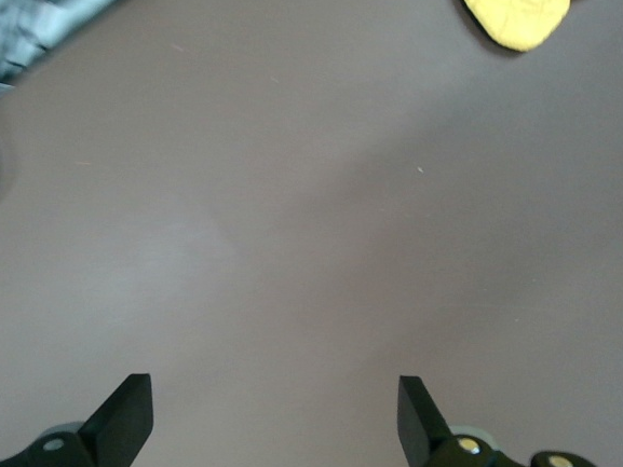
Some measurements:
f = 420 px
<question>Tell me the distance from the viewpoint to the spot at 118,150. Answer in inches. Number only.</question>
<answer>17.2</answer>
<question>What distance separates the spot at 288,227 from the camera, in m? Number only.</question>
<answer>0.455</answer>
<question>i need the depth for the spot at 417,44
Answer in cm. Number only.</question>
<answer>43.7</answer>
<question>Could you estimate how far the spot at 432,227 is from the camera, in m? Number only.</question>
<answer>0.462</answer>
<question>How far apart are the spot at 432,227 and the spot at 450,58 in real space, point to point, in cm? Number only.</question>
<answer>17.7</answer>
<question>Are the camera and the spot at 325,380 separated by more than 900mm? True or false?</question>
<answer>false</answer>
